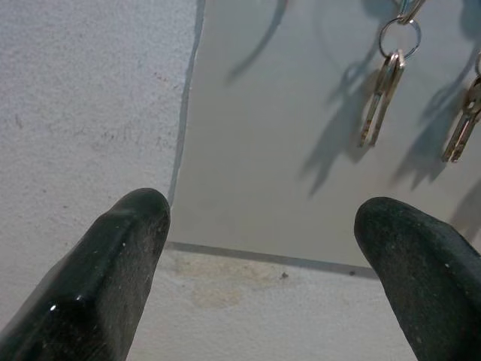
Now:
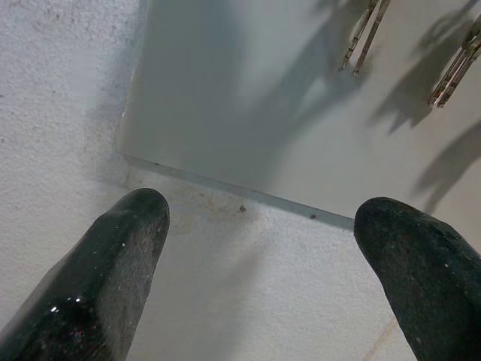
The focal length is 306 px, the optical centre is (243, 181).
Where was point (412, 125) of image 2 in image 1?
[431, 180]
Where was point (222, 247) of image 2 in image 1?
[269, 313]
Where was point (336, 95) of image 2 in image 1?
[358, 165]
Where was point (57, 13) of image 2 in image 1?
[112, 135]
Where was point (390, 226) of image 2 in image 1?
on the gripper
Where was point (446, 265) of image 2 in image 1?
on the gripper
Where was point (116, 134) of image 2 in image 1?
hidden
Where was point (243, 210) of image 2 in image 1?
[286, 276]
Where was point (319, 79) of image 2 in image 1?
[340, 155]
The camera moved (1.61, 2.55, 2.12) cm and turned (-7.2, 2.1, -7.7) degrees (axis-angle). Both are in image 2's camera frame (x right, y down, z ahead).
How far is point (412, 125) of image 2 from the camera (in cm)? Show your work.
Same point in image 1: (431, 180)
Lens distortion: small
Corrected for the turn = (431, 180) rotated by (7.2, -2.1, 7.7) degrees = (417, 166)
Parallax in y = 166 − 125 = 41 px
Pixels from centre = 166 − 181 = -15 px
Depth = (focal length × move down − pixels from centre × move ahead) ÷ parallax = (306 × 2.55 − (-15) × 2.12) ÷ 41 = (780.3 − (-31.8)) ÷ 41 = 812.1 ÷ 41 = 19.8 cm
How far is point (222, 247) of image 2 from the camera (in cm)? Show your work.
Same point in image 1: (269, 313)
Lens distortion: small
Corrected for the turn = (269, 313) rotated by (7.2, -2.1, 7.7) degrees = (242, 271)
Parallax in y = 271 − 247 = 24 px
Pixels from centre = 271 − 181 = 90 px
Depth = (focal length × move down − pixels from centre × move ahead) ÷ parallax = (306 × 2.55 − 90 × 2.12) ÷ 24 = (780.3 − 190.8) ÷ 24 = 589.5 ÷ 24 = 24.6 cm
